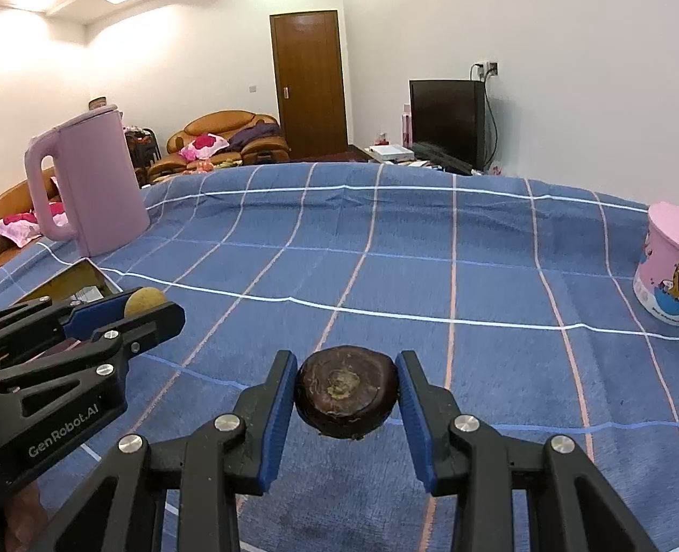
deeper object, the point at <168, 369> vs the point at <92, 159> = The point at <92, 159>.
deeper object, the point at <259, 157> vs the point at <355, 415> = The point at <259, 157>.
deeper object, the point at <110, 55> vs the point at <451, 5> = The point at <110, 55>.
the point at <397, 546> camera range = 108 millimeters.
